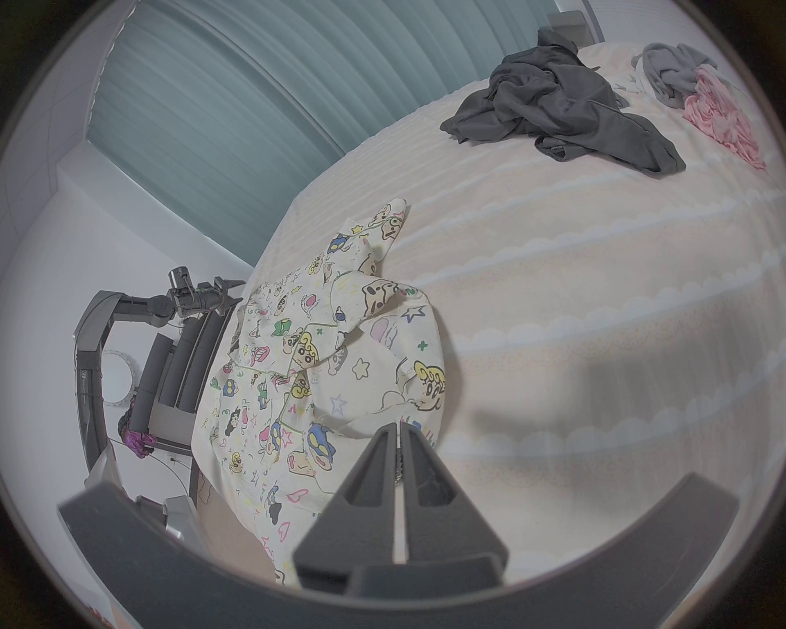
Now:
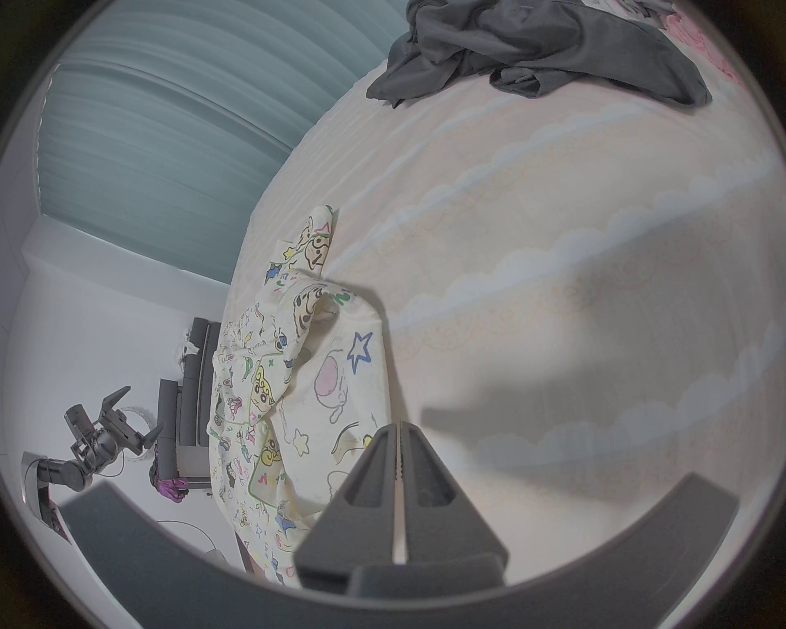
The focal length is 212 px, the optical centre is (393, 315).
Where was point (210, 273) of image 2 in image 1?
[233, 247]
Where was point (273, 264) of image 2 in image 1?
[340, 235]
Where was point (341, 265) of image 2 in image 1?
[414, 239]
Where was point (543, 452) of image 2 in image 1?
[551, 331]
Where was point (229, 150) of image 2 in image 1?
[287, 137]
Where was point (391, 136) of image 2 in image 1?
[459, 164]
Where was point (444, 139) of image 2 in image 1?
[499, 176]
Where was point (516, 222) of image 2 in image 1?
[537, 226]
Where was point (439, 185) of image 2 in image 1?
[494, 202]
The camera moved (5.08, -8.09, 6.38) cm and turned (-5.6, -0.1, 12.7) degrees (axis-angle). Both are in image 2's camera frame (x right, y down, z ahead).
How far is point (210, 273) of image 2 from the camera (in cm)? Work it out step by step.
In image 1: (233, 247)
Lens distortion: too large to triangulate
Estimated depth: about 177.2 cm
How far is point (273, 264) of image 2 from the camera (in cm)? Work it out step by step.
In image 1: (340, 235)
Lens distortion: too large to triangulate
Estimated depth: about 29.0 cm
